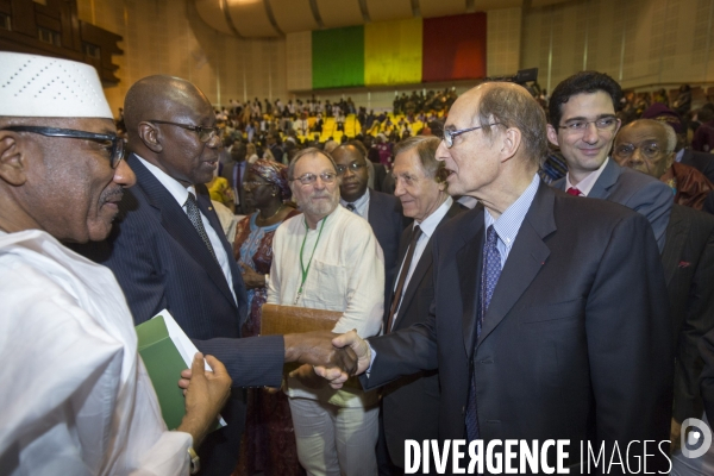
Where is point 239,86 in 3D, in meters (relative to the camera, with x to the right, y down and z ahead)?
(-6.18, -8.00, 23.38)

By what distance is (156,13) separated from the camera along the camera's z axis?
19953 millimetres

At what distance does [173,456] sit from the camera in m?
1.05

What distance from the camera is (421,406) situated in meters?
2.39

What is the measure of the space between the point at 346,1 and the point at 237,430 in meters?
21.0

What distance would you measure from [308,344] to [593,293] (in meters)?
1.21

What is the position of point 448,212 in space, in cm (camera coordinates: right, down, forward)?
(59, -16, 286)

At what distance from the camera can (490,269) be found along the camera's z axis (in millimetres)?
1806

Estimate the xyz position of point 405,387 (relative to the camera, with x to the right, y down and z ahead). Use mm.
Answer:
(265, 821, 2438)

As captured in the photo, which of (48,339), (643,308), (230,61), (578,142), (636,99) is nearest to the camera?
(48,339)

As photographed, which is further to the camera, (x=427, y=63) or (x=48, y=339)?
(x=427, y=63)

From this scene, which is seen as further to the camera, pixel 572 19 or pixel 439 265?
pixel 572 19

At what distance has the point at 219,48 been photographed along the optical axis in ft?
73.9

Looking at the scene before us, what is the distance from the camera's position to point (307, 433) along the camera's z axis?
2.82m

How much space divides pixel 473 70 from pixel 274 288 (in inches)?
780

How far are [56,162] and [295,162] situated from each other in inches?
82.9

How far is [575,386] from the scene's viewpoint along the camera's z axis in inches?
61.8

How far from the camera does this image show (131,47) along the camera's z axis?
18734mm

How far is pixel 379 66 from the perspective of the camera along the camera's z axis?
21578 mm

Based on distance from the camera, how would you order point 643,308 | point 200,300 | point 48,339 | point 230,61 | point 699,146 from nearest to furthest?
point 48,339 → point 643,308 → point 200,300 → point 699,146 → point 230,61

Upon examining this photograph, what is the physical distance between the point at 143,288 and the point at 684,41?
16.8m

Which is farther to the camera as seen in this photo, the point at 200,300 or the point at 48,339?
the point at 200,300

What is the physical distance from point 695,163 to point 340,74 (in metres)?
19.3
